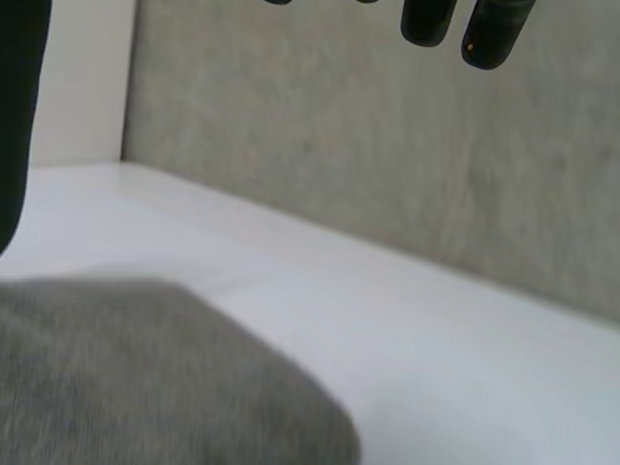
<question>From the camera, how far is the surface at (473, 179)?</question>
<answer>It's 64.0 centimeters away.</answer>
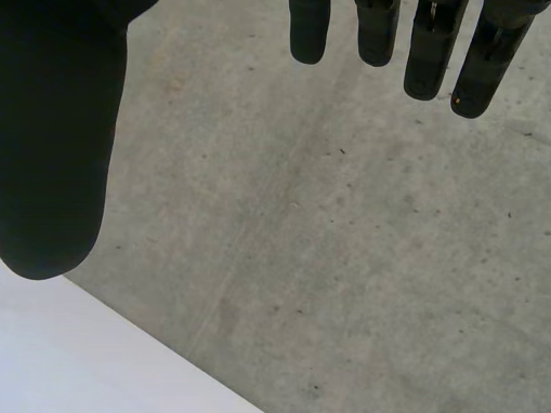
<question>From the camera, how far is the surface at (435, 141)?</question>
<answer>It's 64.4 centimeters away.</answer>
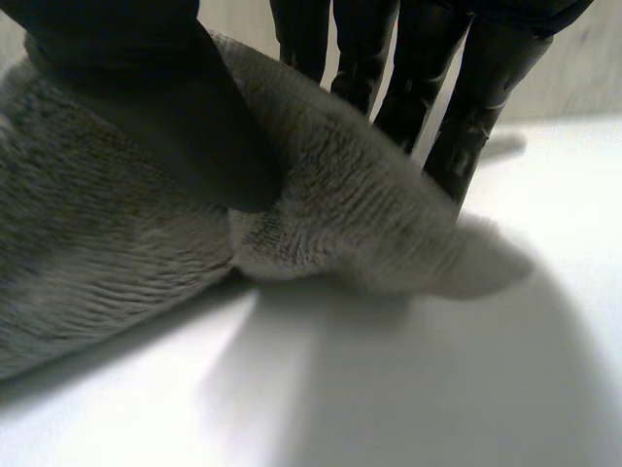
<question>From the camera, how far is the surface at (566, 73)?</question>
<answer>It's 51.8 centimeters away.</answer>
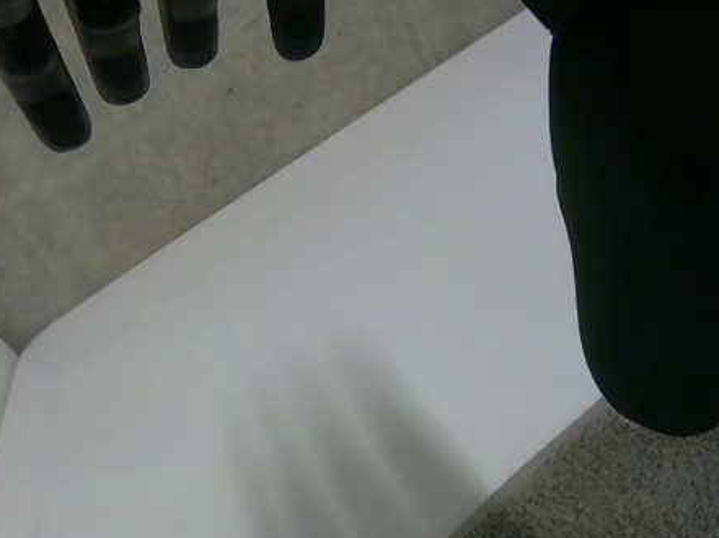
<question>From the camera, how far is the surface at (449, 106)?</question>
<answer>It's 63.6 centimeters away.</answer>
